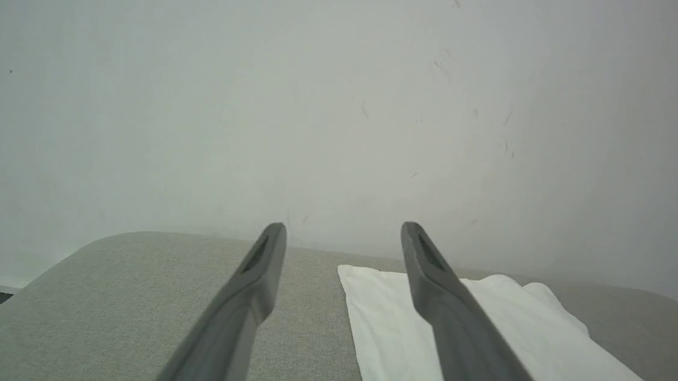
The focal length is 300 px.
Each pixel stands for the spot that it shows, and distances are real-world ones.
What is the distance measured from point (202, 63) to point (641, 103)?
0.786 m

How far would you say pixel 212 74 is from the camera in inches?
19.58

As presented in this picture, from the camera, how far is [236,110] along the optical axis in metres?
0.522

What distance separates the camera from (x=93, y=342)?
10.99 inches

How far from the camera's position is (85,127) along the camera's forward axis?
1.773ft

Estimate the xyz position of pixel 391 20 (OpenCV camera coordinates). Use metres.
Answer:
(0.083, -0.268, 0.457)

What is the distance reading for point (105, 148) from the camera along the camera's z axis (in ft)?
1.830

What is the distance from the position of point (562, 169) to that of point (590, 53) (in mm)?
214

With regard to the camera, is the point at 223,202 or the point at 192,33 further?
the point at 223,202

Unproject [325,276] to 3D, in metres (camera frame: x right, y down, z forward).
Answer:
(-0.018, 0.120, 0.412)

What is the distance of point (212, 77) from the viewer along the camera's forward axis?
499mm

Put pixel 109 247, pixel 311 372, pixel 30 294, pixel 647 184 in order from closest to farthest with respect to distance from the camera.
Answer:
pixel 311 372
pixel 30 294
pixel 109 247
pixel 647 184

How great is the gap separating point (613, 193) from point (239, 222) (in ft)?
2.562

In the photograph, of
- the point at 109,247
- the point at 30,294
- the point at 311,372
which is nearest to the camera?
the point at 311,372

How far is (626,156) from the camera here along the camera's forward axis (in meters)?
0.537

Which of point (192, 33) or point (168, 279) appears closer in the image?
point (168, 279)

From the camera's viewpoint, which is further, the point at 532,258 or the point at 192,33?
the point at 532,258

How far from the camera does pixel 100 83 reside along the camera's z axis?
50.7 cm

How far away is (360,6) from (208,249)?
1.441 feet

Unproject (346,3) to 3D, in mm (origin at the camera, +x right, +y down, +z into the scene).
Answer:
(11, -289, 448)

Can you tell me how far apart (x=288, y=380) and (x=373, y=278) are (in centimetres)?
18.1

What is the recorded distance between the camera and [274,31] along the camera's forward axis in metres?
0.467

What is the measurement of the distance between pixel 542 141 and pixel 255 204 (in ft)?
1.861
